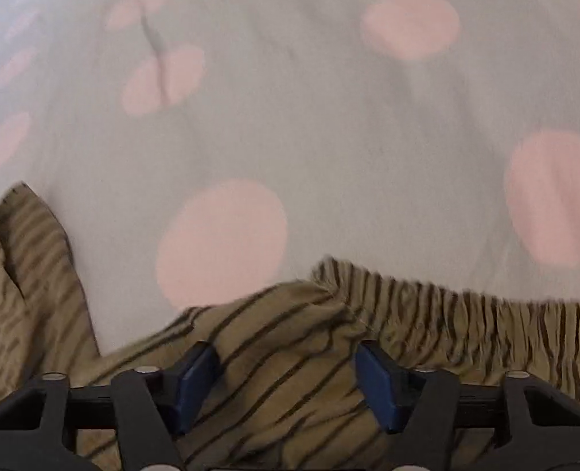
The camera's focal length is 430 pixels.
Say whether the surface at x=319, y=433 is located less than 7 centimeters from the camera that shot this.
No.

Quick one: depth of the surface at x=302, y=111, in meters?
Somewhere near 0.229 meters.

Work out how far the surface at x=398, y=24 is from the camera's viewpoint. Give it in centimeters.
Roughly 24.7 centimeters from the viewpoint.

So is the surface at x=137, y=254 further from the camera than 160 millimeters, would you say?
Yes.

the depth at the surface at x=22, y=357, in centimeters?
18.4 centimeters from the camera.

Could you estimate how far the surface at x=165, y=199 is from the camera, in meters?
0.220 meters from the camera.

